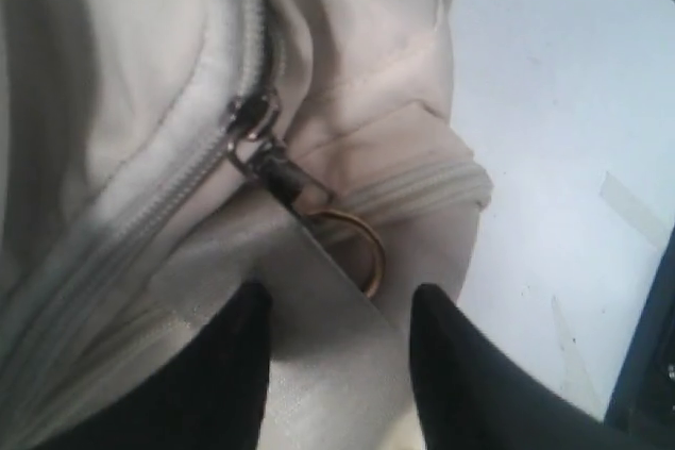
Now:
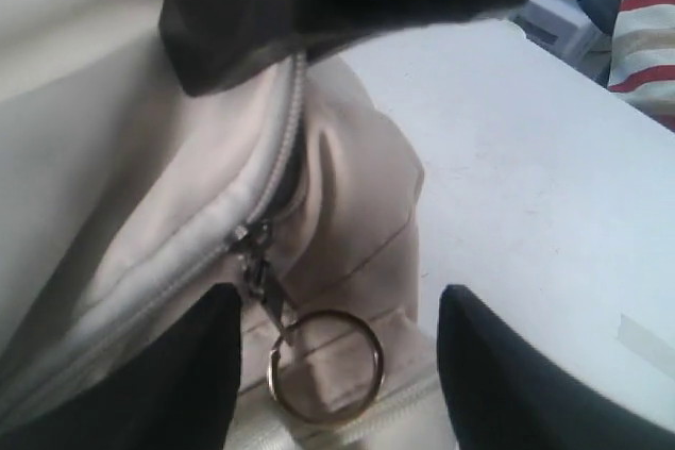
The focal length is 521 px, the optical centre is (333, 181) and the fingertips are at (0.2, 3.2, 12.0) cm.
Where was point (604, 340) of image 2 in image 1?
[587, 194]
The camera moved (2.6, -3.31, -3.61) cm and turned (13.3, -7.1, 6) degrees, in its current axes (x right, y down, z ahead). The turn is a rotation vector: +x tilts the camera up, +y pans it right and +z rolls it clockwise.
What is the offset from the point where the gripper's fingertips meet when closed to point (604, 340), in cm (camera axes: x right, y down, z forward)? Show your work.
In image 1: (587, 194)
Lens distortion: small
Corrected for the turn = (587, 194) rotated by (-13.3, 7.1, -6) degrees = (688, 290)
Parallax in x = 688 - 604 = 84 px
Pixels from centre = 688 - 333 = 355 px
Depth = (focal length × move right - pixels from centre × move ahead) / parallax = (521 × 2.6 - 355 × (-3.61)) / 84 = (1354.6 - (-1281.55)) / 84 = 2636.15 / 84 = 31.4 cm
Right of the camera ≈ 16.1 cm
Down from the camera ≈ 9.4 cm
Offset = (right, down, depth) - fingertips = (16.1, 9.4, 31.4) - (0.2, 3.2, 12.0) = (15.9, 6.2, 19.4) cm
Between the fingers? no
